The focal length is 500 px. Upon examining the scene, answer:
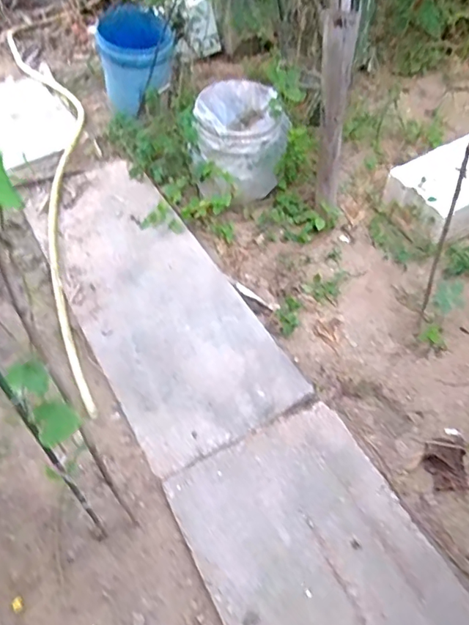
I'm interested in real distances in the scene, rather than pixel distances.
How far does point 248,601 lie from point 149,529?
0.922 ft

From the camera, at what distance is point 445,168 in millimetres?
1688

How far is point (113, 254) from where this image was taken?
5.684 ft

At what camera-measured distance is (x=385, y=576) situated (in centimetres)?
112.4

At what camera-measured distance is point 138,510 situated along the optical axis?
1.23 meters

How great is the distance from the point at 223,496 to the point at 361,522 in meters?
0.33

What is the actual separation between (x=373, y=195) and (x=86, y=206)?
1.11 meters

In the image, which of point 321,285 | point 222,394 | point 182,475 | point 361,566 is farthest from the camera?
point 321,285

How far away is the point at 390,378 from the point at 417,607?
0.62 metres

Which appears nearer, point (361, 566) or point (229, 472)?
point (361, 566)

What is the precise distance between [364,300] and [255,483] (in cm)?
74.3

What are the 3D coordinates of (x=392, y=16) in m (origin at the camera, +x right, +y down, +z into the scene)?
(0.780, -1.461, 2.491)

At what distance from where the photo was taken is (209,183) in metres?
1.80

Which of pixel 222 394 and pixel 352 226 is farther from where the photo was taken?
pixel 352 226

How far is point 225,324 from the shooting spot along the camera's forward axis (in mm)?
1549

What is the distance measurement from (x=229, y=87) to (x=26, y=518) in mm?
1466

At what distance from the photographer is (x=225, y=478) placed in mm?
1249

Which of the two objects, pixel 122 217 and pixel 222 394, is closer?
pixel 222 394

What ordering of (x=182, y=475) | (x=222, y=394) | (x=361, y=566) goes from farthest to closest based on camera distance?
1. (x=222, y=394)
2. (x=182, y=475)
3. (x=361, y=566)

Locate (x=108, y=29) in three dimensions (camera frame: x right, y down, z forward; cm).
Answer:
(-48.2, -108.6, 193.7)

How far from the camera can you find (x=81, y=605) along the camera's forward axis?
3.713 feet

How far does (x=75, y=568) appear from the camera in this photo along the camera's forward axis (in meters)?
1.17

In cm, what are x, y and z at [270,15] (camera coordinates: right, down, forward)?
(16.8, -137.0, 233.0)
